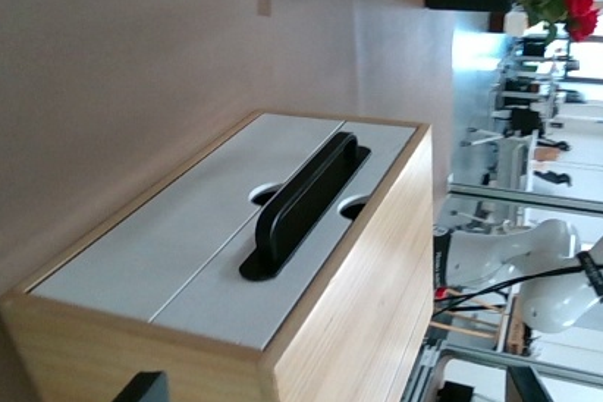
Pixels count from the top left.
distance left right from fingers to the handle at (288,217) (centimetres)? The left/right displacement of the handle at (288,217) relative to the tool tip is 5.3 centimeters left.
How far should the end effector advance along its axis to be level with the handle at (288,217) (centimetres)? The remaining forward travel before the fingers are even with the handle at (288,217) is 24.8 centimeters.
